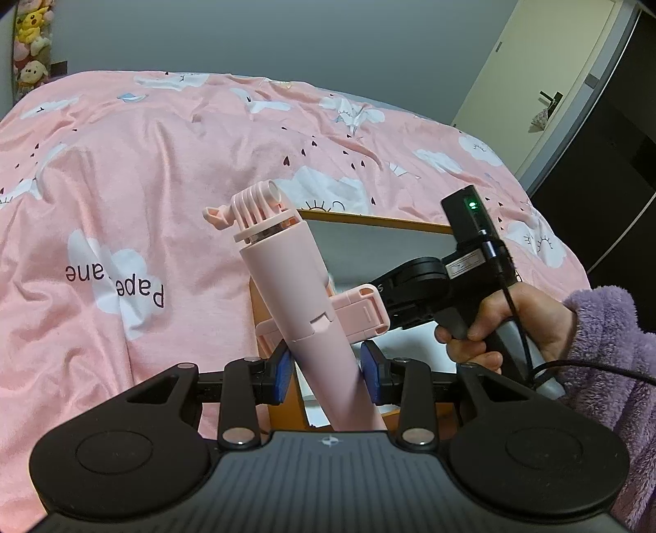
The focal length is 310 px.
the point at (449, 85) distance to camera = 2.004 m
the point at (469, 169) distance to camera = 0.830 m
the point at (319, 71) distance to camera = 1.672 m
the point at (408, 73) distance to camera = 1.842 m
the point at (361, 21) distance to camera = 1.430 m
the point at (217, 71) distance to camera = 1.437 m
